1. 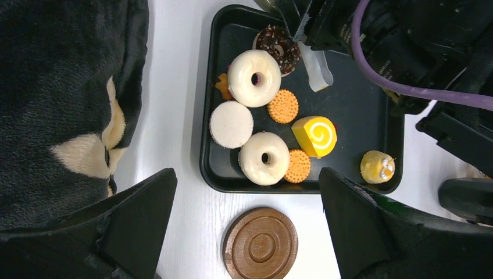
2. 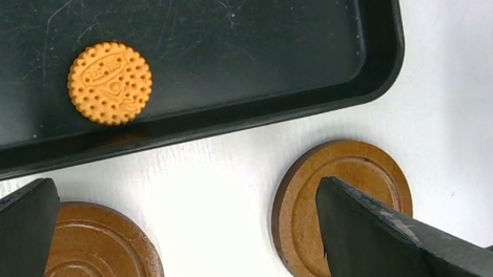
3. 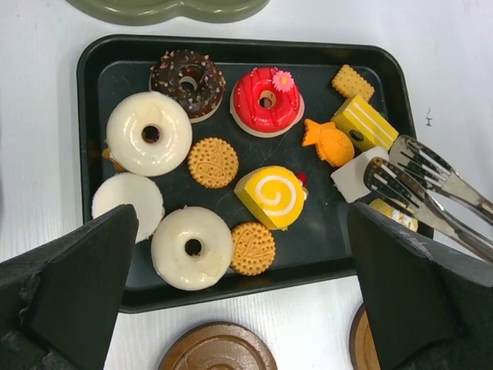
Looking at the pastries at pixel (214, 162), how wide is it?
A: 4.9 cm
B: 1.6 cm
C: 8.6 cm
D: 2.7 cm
A

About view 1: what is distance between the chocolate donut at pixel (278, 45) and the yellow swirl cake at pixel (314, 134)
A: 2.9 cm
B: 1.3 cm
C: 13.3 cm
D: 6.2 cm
C

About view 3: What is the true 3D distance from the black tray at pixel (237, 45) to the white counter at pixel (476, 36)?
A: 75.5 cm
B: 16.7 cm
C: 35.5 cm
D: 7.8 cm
C

